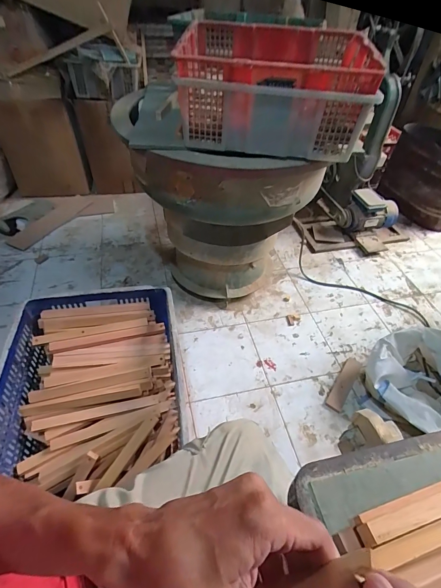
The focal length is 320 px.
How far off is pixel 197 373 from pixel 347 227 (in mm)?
1151

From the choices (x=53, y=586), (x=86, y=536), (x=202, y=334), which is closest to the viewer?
(x=86, y=536)

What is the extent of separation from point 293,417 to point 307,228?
113.1cm

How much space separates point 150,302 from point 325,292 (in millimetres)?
908

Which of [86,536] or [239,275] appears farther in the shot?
[239,275]

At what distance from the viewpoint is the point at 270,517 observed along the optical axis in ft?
0.57

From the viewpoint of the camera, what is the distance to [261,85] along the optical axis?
2.363ft

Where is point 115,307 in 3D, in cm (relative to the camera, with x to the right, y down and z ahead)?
(-32.1, 4.2, 98.9)

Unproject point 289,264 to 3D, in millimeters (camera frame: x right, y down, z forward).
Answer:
(360, -153, 1684)

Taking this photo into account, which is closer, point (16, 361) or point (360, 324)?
point (16, 361)

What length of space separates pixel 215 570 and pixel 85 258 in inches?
66.77

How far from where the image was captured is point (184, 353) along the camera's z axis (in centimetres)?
127.3

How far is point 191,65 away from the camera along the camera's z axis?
717 mm

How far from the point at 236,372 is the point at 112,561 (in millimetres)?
1073

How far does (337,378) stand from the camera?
122.3 cm

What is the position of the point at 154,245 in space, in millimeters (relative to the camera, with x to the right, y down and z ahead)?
(-363, -267, 1781)

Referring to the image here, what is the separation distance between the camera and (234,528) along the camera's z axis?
0.562 feet

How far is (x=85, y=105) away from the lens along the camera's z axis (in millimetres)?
1893

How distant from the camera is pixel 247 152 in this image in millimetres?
855

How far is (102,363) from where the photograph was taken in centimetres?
88.5

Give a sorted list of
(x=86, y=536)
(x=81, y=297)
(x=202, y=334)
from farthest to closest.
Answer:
(x=202, y=334) → (x=81, y=297) → (x=86, y=536)

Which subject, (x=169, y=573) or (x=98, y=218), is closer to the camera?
(x=169, y=573)

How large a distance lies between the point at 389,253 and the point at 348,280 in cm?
34.4
